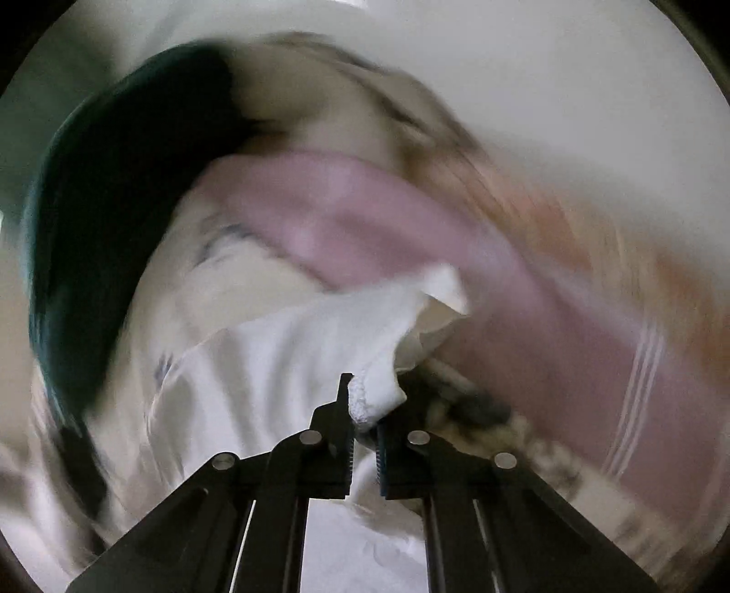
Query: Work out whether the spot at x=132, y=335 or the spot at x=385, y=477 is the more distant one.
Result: The spot at x=132, y=335.
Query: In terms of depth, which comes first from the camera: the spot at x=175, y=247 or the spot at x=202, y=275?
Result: The spot at x=202, y=275.
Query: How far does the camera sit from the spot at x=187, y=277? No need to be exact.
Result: 32 centimeters.
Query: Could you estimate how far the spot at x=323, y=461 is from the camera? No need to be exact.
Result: 7 centimeters.
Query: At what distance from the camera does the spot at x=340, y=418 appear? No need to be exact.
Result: 9 centimeters.
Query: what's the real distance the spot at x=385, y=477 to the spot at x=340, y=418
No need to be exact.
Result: 3 centimeters.
